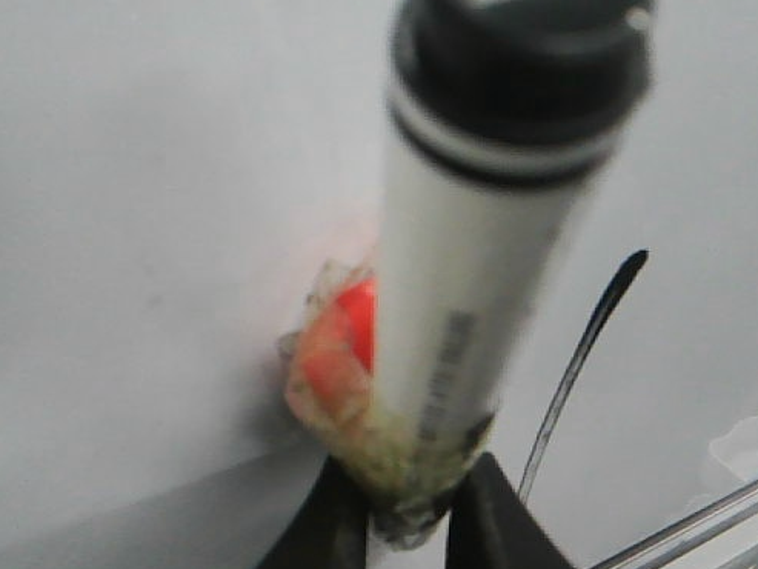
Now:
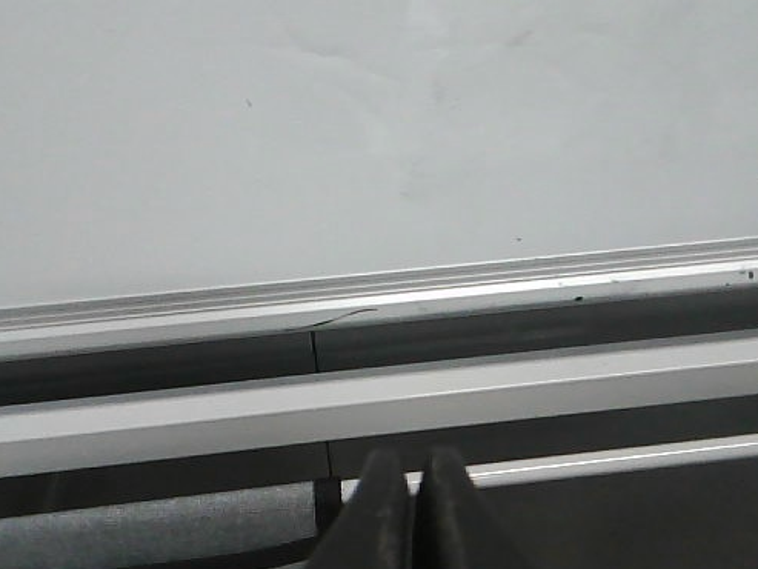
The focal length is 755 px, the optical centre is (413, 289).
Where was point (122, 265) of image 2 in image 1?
out of view
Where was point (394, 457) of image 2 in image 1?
on the gripper
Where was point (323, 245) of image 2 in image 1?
out of view
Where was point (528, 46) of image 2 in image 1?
out of view
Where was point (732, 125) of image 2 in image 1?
out of view
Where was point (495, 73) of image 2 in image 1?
out of view
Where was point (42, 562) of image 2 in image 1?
out of view
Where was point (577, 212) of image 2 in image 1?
out of view
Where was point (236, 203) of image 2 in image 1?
out of view
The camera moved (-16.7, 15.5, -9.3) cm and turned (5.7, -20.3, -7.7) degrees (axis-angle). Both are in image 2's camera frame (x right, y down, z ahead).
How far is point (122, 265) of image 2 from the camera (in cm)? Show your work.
In image 1: out of view, so can't triangulate
Estimated depth ~ 22.9 cm
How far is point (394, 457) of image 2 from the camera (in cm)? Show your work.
In image 1: it moves with the camera, so can't triangulate
Estimated depth ~ 10.8 cm
